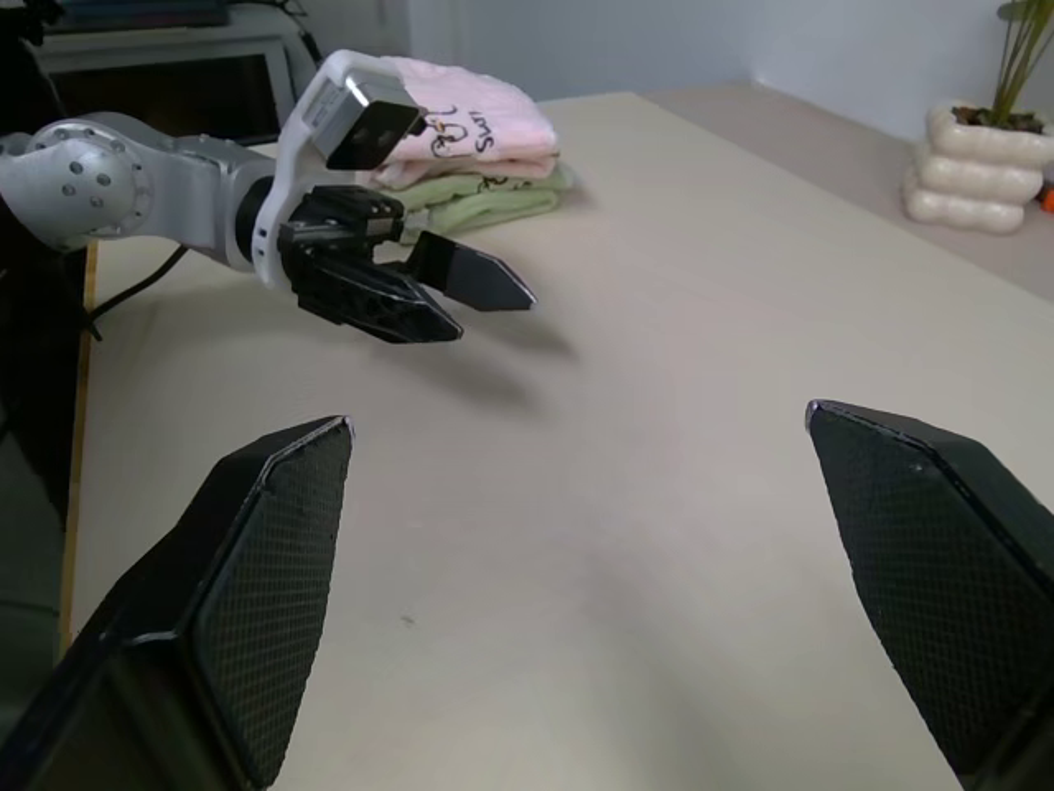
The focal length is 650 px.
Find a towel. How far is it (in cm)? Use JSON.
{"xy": [448, 205], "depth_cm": 49.7}
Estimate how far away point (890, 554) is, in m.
0.079
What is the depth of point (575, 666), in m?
0.236
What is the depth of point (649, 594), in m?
0.258
